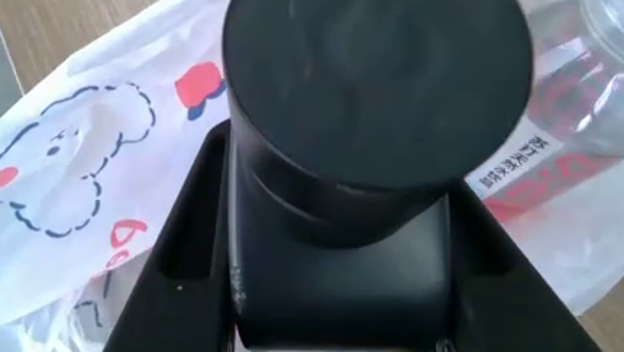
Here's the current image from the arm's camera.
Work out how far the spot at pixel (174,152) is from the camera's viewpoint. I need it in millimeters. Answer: 203 millimeters
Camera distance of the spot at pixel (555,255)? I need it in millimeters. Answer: 183 millimeters
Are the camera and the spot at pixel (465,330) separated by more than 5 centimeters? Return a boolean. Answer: true
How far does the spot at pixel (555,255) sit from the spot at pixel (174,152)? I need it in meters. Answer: 0.158 meters
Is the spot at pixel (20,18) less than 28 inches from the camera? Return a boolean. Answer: true
